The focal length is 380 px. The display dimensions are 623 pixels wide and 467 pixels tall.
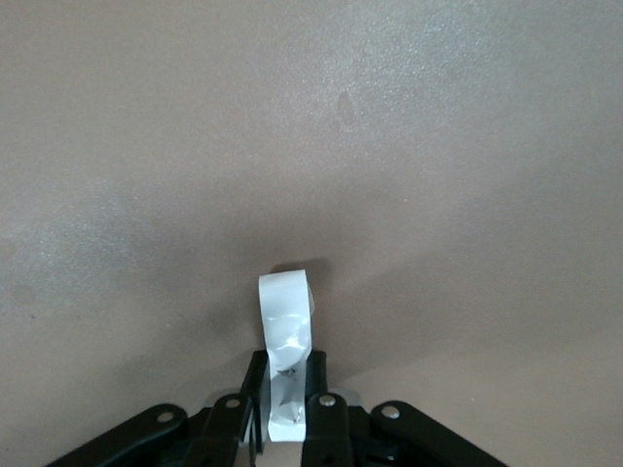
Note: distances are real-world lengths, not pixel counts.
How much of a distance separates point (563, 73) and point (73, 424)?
0.805ft

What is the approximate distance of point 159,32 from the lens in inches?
5.30

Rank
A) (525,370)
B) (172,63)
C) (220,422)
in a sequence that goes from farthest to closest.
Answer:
(525,370)
(172,63)
(220,422)

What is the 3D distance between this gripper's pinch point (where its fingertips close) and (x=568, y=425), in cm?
12.8

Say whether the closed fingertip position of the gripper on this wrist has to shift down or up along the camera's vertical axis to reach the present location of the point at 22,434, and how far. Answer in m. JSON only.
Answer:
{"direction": "down", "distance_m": 0.027}

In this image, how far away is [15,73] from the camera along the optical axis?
0.445 ft

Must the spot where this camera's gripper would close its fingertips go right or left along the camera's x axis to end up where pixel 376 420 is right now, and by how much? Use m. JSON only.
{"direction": "right", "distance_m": 0.029}

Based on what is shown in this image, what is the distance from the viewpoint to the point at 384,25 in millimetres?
136

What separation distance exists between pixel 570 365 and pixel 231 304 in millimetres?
149

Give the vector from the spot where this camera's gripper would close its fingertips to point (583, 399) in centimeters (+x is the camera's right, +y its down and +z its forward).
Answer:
(13.1, 1.3, 0.2)

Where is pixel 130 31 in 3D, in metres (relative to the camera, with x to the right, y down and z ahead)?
(-0.066, -0.073, 0.134)

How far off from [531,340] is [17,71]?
0.228 metres

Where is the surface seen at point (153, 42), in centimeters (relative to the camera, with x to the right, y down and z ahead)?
(-5.8, -7.0, 13.5)

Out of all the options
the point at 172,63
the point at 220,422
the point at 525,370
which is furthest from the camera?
the point at 525,370

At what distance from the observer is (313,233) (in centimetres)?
15.0

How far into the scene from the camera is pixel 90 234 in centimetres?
14.7

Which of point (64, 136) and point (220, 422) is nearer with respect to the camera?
point (220, 422)

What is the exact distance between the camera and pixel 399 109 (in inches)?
5.57

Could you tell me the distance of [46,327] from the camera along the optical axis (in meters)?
0.154

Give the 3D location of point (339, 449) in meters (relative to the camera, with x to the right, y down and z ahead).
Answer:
(0.006, 0.051, 0.088)

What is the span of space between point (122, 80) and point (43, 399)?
0.137 meters

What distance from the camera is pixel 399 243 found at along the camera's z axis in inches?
5.95

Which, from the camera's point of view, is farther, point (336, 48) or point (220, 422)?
point (336, 48)

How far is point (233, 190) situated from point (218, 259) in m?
0.028

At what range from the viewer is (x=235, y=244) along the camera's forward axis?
15.0 centimetres

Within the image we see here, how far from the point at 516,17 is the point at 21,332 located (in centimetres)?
22.9

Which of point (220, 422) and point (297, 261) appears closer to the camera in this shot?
point (220, 422)
